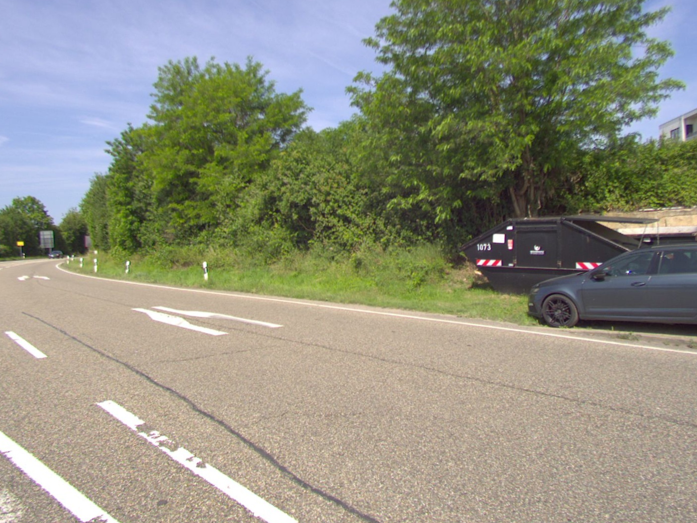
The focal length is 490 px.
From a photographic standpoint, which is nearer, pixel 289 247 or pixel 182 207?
pixel 289 247

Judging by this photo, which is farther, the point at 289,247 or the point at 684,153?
the point at 289,247

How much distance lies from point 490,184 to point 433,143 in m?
2.43

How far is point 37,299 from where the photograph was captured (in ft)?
53.8

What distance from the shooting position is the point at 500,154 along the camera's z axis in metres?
13.8

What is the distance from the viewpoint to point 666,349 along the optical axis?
24.5 feet

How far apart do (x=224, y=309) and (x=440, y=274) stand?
6.79 meters

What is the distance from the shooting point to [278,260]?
874 inches

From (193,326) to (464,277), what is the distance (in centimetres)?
929

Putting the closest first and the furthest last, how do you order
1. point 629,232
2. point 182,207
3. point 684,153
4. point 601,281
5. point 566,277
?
point 601,281, point 566,277, point 629,232, point 684,153, point 182,207

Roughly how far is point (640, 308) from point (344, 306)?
6762 millimetres

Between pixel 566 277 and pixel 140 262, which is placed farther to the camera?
pixel 140 262

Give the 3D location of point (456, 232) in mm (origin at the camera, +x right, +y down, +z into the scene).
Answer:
(3675, -980, 16961)

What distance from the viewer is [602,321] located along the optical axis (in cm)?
958

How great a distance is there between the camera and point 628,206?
650 inches

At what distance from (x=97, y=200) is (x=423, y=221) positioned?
44270 millimetres

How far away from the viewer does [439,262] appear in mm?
15475

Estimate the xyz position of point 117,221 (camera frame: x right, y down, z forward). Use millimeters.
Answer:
(-18501, -3134, 38790)

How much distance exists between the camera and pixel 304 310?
12520 mm

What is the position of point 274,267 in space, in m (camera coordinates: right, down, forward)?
(-3.32, 0.26, 22.07)

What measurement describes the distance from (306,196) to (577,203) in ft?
32.5

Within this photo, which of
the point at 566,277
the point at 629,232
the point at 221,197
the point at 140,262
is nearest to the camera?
the point at 566,277

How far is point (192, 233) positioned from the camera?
2921cm
